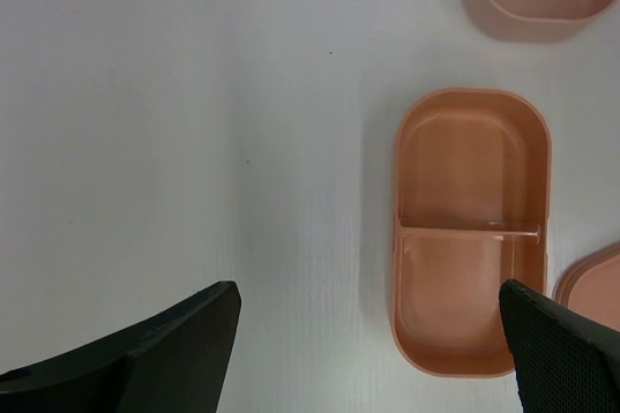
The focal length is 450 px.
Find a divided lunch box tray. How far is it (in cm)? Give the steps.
Pixel: (473, 147)
Edges: (467, 376), (474, 90)
Size in the image = sqrt((474 - 467)**2 + (376 - 90)**2) = 286 px
Real size ~ 19.3 cm
Depth = focal length * real size / size in the image = 450 * 19.3 / 286 = 30.4 cm
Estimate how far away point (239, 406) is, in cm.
33.5
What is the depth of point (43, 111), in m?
0.33
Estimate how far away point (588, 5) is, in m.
0.33
